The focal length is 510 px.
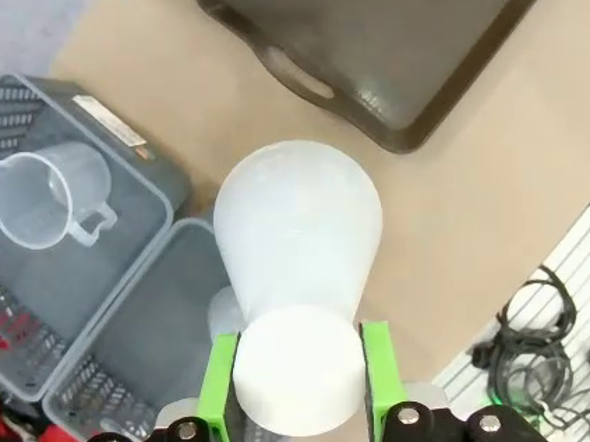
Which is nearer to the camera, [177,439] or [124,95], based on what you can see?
[177,439]

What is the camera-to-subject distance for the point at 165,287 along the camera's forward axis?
57.9 centimetres

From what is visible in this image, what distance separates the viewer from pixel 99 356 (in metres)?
0.608

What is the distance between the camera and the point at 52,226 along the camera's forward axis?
0.487 metres

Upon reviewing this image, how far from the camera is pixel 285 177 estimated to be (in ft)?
0.687

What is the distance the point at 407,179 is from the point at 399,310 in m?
0.156

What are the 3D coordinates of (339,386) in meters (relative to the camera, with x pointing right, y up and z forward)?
(0.012, -0.043, 0.127)

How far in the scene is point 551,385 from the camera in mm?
727

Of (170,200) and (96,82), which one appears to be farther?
(96,82)

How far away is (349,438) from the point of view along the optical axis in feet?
2.090

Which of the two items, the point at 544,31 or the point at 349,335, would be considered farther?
the point at 544,31

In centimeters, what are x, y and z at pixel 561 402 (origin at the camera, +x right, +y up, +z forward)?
(44.5, -29.7, 72.2)

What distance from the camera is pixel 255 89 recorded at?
0.522 meters

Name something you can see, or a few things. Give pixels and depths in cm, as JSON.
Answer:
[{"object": "flask", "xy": [296, 240], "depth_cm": 17.6}]

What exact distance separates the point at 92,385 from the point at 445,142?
1.672ft

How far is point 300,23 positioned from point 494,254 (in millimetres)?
339

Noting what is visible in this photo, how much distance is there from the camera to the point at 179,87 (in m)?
0.523

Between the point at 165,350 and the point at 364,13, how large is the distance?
0.455 m
